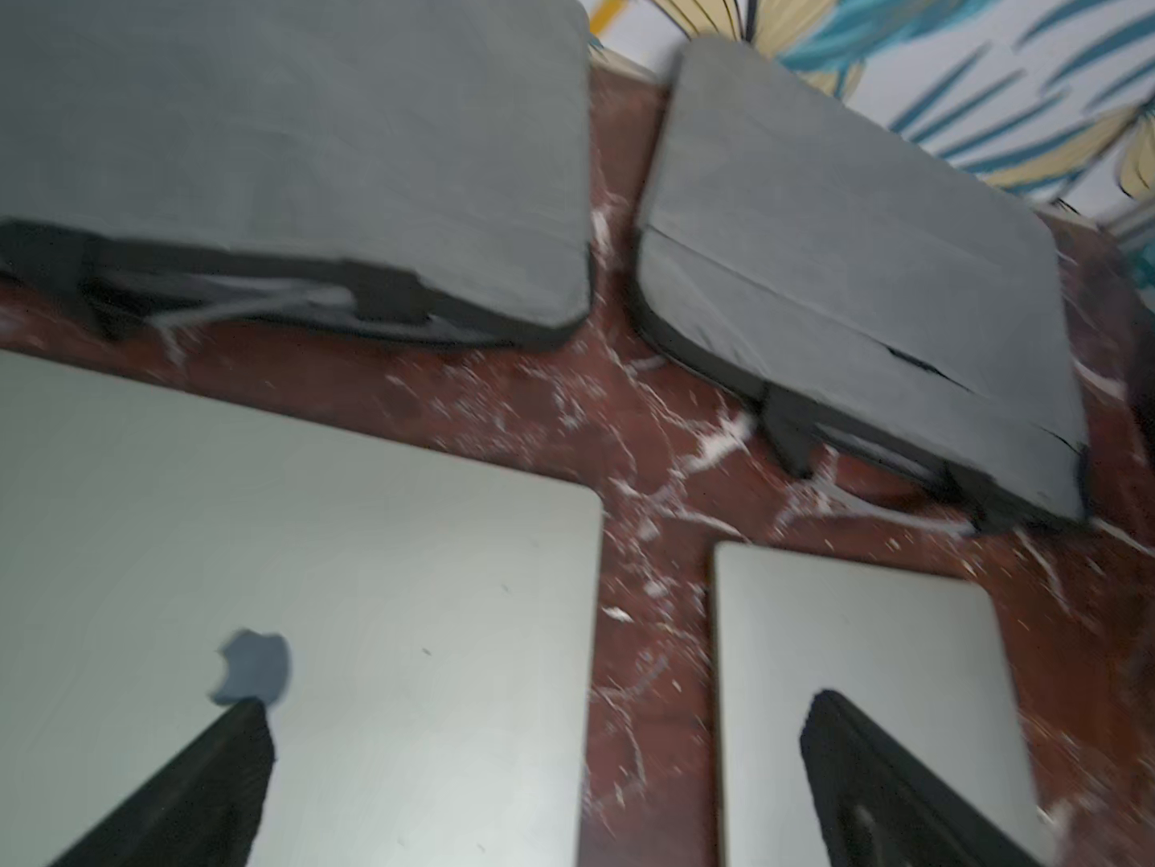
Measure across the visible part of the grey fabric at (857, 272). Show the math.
True size ≈ 39.6 cm
Opposite edges: (655, 159), (1078, 395)
Size in pixels = √((1078 - 655)² + (395 - 159)²) = 484 px
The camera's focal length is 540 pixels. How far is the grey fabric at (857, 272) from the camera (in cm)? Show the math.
Depth = focal length · true size / size in pixels = 540 · 39.6 / 484 = 44.2 cm
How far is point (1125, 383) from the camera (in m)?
0.519
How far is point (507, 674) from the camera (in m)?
0.258
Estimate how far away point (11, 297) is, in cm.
26.2
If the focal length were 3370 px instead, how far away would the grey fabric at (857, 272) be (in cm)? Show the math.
Depth = focal length · true size / size in pixels = 3370 · 39.6 / 484 = 275.7 cm
